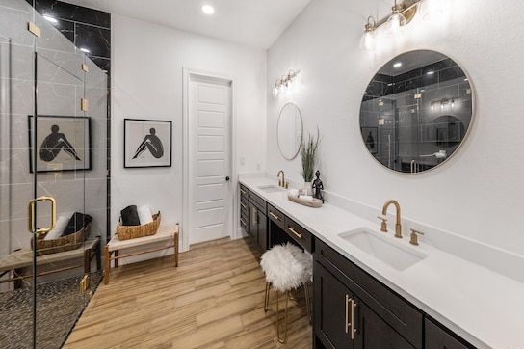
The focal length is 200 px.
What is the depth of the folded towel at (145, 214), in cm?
243.8
